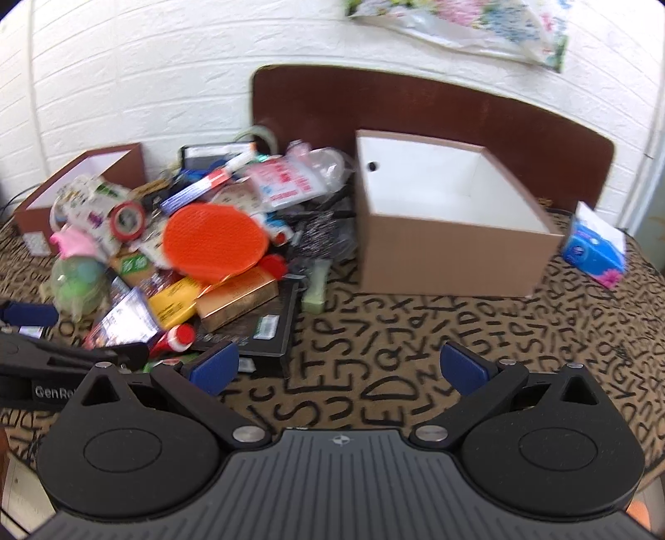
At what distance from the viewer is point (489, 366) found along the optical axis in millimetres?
94

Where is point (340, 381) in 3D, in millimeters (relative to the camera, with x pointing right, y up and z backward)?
(-1, -112, -294)

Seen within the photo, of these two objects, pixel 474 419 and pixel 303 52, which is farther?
pixel 303 52

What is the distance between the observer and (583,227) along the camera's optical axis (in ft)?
1.48

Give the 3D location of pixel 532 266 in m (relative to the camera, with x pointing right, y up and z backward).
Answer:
(0.256, 0.003, -0.363)

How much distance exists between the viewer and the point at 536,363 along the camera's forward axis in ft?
1.03

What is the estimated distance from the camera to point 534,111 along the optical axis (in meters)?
0.49

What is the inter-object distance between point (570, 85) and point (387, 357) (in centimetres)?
71.0

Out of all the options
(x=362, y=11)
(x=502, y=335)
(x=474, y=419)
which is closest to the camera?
(x=474, y=419)

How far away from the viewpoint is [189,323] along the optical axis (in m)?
0.29

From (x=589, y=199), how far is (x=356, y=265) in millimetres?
672

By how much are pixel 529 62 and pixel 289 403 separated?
27.87 inches

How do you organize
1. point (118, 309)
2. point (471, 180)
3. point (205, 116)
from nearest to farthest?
point (118, 309), point (205, 116), point (471, 180)

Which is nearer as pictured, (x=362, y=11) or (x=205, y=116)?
(x=362, y=11)

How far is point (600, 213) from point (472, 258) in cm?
68.4

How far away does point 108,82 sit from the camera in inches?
17.48

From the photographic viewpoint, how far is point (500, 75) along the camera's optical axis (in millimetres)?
483

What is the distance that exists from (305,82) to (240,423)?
57.3cm

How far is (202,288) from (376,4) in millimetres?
498

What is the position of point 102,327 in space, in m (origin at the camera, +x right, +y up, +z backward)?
(-0.245, -0.061, -0.245)

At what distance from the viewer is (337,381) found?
29.4 cm

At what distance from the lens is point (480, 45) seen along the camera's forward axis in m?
0.43

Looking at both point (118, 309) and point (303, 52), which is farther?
point (303, 52)
